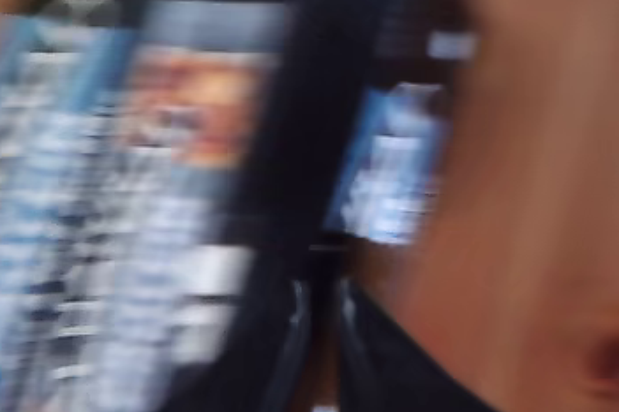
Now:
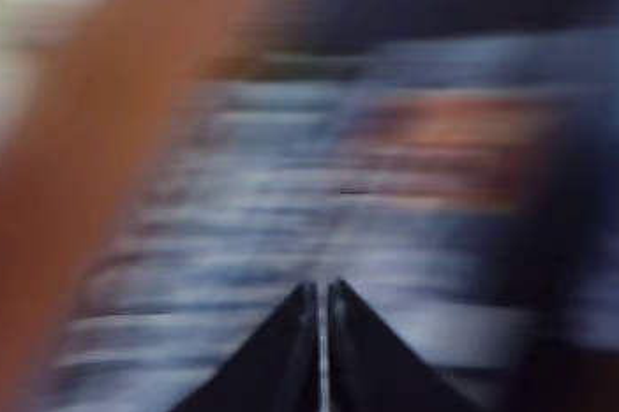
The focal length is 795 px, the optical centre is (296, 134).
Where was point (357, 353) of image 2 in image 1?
on the gripper
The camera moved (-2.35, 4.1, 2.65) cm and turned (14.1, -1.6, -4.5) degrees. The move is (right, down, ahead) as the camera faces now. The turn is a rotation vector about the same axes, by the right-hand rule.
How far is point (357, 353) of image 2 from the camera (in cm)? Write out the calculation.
Same point in image 1: it moves with the camera, so can't triangulate
Estimated depth: about 10.3 cm
